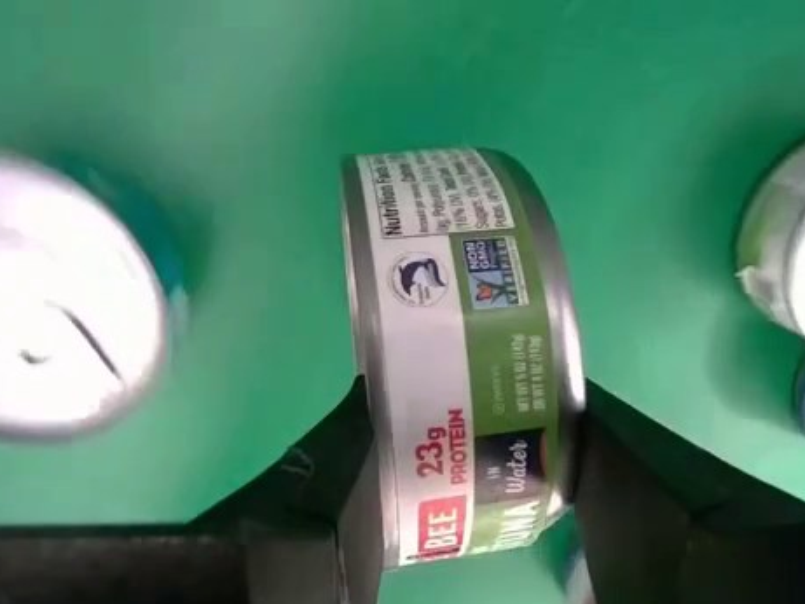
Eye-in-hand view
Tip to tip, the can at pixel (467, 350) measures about 72 mm.
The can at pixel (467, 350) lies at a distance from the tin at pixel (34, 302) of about 156 mm.
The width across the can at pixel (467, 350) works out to 35 mm.
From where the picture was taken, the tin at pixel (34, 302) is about 173 mm away.
